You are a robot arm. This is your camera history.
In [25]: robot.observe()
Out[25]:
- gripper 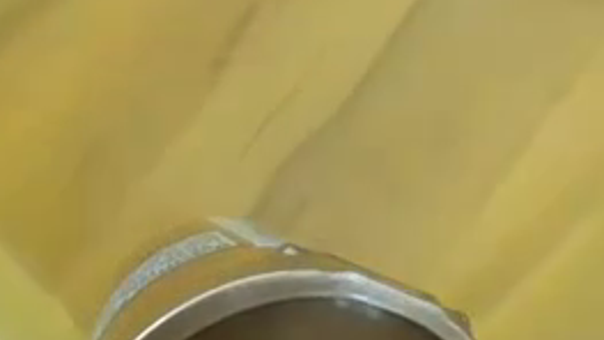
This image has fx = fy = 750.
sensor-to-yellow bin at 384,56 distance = 246 millimetres
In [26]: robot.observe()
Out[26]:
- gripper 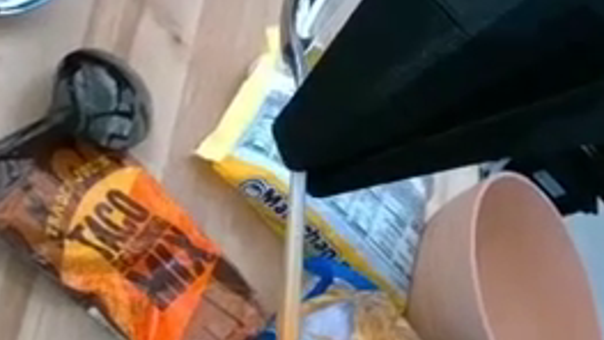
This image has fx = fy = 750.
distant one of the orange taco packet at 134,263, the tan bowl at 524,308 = The tan bowl
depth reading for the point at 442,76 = 122 millimetres
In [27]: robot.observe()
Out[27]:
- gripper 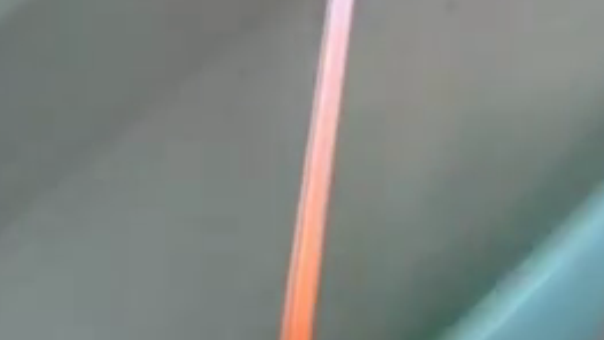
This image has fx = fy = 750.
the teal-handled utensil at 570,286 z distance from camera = 114 millimetres
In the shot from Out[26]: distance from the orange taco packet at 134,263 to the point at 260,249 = 95 millimetres
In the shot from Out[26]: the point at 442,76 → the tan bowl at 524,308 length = 385 millimetres
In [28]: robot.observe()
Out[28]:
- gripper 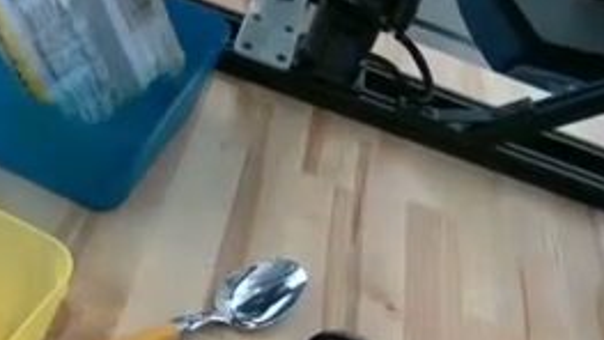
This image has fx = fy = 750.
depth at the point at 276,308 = 448 millimetres
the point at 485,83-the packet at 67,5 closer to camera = The packet at 67,5
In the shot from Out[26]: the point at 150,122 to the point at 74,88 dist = 46 millimetres
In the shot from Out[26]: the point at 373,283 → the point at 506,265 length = 151 millimetres
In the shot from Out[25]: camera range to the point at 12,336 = 208 millimetres
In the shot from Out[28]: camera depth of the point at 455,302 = 530 millimetres
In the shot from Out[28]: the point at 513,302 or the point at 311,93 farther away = The point at 311,93
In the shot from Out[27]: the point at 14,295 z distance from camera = 108 millimetres
